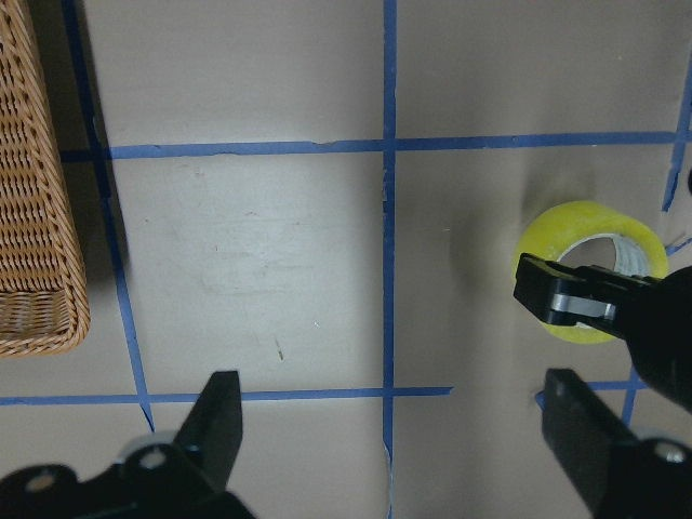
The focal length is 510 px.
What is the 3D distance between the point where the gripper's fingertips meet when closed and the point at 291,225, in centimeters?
28.9

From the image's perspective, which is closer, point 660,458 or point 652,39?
point 660,458

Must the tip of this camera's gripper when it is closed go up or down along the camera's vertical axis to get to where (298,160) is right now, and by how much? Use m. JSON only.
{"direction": "up", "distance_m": 0.118}

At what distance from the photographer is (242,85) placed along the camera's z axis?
0.393 meters

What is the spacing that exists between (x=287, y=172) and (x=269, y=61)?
0.086m

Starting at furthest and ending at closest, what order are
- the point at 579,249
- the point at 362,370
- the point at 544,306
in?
the point at 362,370, the point at 579,249, the point at 544,306

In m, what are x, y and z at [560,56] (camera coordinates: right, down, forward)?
(0.159, -0.155, 0.390)

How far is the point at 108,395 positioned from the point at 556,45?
1.647 feet

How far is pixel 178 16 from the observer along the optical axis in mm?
376

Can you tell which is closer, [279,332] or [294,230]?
[294,230]

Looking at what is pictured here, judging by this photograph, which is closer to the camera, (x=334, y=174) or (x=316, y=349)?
(x=334, y=174)

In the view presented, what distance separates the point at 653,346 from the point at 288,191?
0.935 ft

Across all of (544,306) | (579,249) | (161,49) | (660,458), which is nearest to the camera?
(660,458)

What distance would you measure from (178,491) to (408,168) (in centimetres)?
35.7

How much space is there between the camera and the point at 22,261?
1.378 feet

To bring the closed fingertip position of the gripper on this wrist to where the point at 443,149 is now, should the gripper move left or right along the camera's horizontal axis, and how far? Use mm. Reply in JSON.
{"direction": "right", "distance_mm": 61}

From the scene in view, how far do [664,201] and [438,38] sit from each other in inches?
9.40

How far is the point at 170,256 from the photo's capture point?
441 millimetres

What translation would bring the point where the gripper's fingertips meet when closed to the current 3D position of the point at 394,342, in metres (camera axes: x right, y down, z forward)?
(0.025, 0.040, 0.314)

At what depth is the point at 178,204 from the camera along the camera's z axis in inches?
16.73

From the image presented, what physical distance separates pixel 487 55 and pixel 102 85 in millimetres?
299

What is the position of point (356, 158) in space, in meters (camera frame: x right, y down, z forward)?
(0.001, -0.081, 0.414)

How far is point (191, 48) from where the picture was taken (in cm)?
38.3

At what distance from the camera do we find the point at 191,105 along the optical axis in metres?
0.398

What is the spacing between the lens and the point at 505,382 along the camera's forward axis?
0.489 meters

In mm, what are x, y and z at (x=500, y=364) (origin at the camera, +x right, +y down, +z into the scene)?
(139, 102, 483)

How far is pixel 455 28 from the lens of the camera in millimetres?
382
